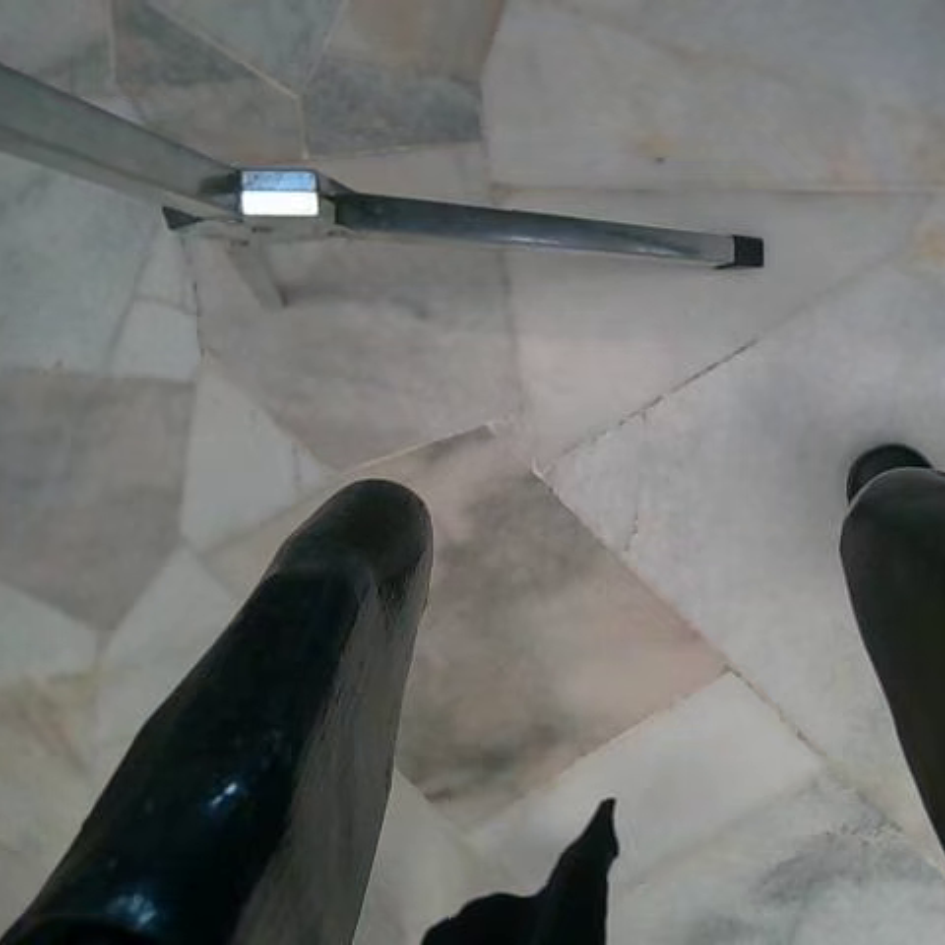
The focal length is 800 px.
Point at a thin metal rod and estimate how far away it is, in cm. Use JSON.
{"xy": [4, 109], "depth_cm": 25.0}
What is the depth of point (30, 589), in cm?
83.1
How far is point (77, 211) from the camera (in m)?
0.75
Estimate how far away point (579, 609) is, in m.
0.67
